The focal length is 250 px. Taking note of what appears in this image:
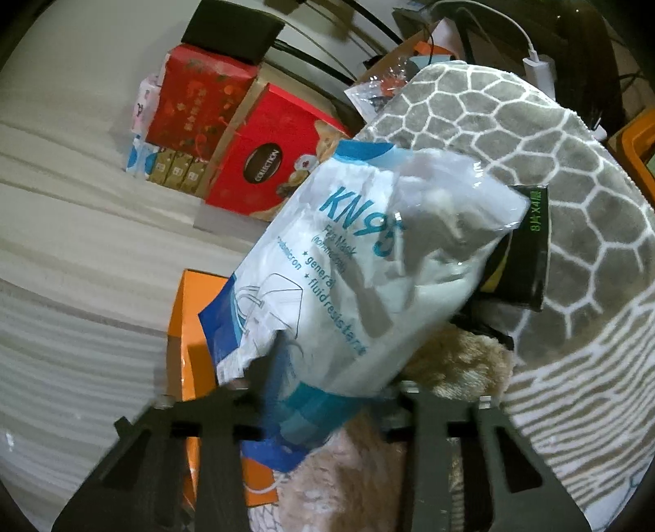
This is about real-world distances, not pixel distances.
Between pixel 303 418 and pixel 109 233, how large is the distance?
0.59m

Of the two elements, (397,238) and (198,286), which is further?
(198,286)

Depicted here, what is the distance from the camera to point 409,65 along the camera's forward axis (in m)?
0.38

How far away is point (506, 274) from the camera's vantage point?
82mm

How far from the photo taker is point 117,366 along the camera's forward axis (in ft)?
1.31

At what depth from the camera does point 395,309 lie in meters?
0.09

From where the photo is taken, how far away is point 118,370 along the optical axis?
1.305 ft

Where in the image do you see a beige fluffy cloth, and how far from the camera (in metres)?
(451, 361), 0.087 metres

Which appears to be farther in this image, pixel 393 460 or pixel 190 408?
pixel 393 460

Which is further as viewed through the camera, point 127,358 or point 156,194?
point 156,194

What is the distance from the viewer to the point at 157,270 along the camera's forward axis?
0.48 metres

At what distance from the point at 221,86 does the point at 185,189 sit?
34.4cm

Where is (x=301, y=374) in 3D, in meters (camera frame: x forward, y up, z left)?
(0.101, -0.047, 0.011)

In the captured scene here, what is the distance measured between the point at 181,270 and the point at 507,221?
0.61 metres

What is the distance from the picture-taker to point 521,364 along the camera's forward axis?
8.5 cm

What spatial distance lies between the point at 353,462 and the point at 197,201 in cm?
74.6

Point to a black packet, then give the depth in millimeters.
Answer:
(520,261), 78 millimeters

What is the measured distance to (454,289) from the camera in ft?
0.26

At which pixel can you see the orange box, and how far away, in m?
(184, 328), 0.236 m

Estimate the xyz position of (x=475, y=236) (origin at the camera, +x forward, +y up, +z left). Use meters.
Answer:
(0.079, 0.011, -0.053)
